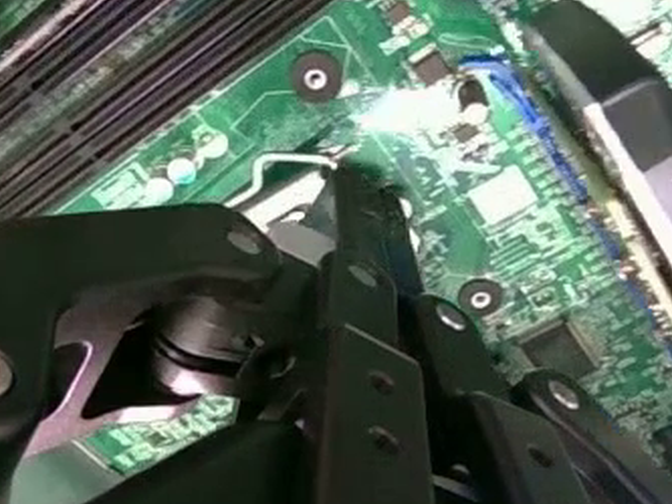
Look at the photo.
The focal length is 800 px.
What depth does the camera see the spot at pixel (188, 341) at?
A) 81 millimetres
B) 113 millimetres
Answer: B
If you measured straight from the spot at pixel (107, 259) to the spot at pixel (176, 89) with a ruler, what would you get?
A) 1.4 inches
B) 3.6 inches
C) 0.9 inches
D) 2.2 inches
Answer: B
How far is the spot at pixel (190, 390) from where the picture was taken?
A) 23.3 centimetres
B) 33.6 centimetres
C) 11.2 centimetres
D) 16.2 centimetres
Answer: C
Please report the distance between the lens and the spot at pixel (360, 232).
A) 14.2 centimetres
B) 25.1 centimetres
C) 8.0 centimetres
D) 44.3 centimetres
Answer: A
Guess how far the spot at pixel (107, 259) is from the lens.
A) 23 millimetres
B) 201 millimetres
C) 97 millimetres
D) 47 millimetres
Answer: C
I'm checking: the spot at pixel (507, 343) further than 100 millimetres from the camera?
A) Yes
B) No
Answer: A
